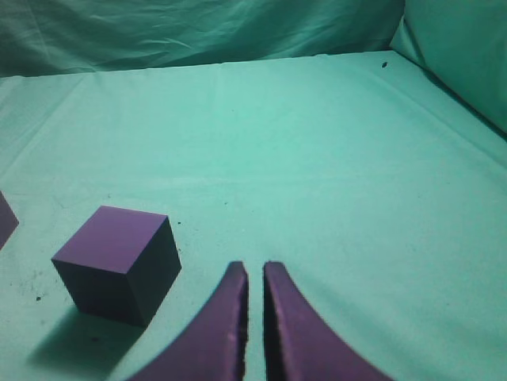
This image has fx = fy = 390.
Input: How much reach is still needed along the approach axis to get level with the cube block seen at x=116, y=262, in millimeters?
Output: approximately 100 millimeters
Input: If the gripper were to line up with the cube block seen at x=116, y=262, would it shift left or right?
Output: left
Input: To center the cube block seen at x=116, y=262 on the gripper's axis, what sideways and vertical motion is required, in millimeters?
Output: left 82 millimeters / down 75 millimeters
